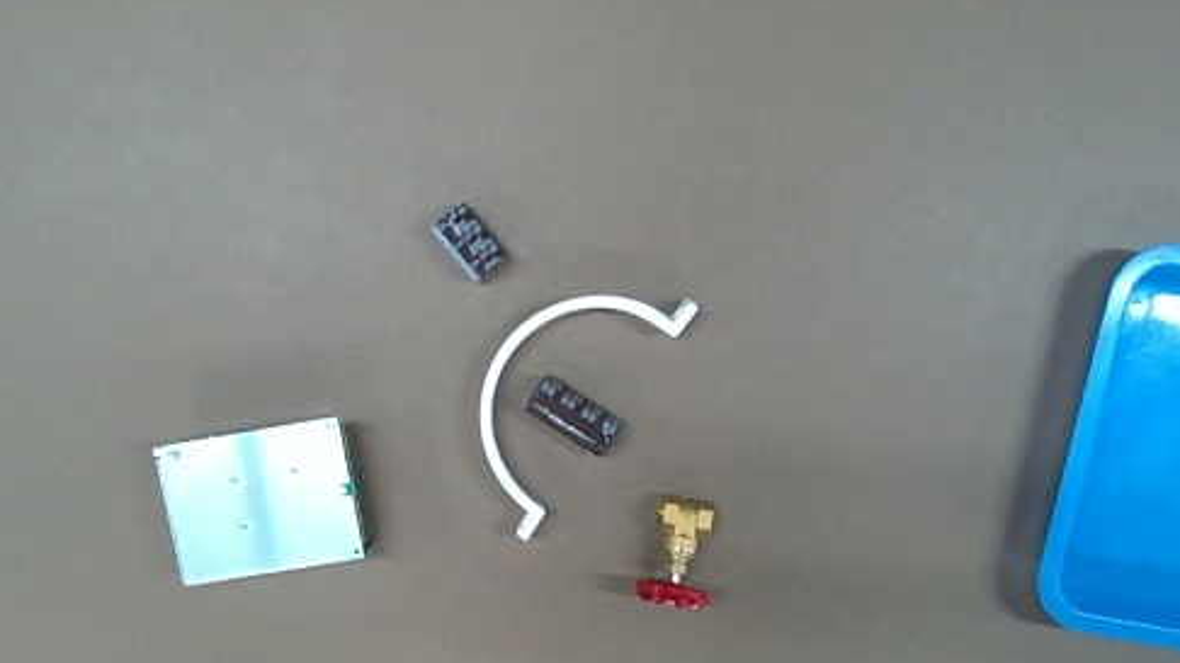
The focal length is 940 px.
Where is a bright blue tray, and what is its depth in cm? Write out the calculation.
Pixel: (1161, 550)
Edges: (1158, 248), (1158, 642)
Size in the image = 642 - 248 = 394 px
Actual size ≈ 26.4 cm
Depth = focal length × actual size / size in the image = 940 × 26.4 / 394 = 63.0 cm
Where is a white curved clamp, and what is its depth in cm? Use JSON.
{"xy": [671, 324], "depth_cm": 63.0}
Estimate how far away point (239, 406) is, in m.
0.669
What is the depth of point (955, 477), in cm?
65.7
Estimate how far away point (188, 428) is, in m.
0.672
